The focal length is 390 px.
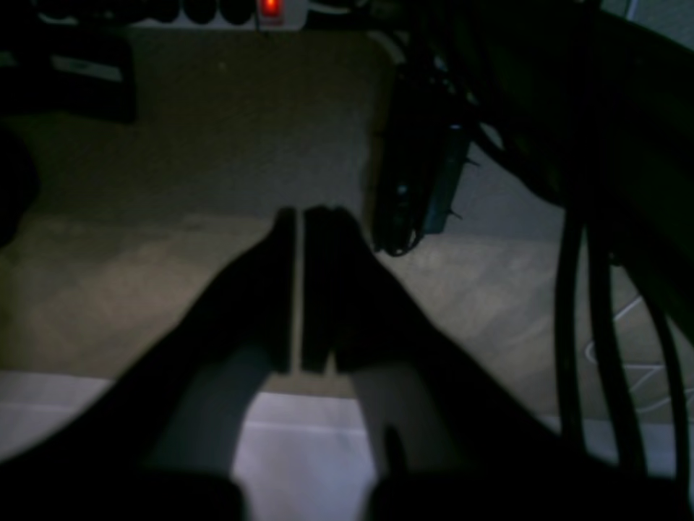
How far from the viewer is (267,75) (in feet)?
1.88

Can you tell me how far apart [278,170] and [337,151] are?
10.4 centimetres

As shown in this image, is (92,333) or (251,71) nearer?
(251,71)

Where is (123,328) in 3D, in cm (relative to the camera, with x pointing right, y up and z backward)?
(-52.3, -15.8, -87.1)

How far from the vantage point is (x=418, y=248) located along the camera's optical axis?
769mm

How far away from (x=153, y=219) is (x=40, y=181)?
0.668 ft

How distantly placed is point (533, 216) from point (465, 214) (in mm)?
118

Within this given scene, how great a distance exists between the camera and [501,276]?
2.674ft

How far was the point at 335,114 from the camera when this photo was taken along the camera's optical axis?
61.3cm

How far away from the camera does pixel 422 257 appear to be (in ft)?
2.56

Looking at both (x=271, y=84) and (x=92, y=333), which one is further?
(x=92, y=333)

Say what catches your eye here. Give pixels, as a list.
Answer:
- red light (270, 6)

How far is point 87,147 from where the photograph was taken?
0.62 meters

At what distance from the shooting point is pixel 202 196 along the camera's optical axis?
0.68m

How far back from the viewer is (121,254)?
0.75 meters

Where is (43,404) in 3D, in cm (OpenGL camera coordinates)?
(-70.3, -33.4, -83.4)

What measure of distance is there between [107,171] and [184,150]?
5.93 inches
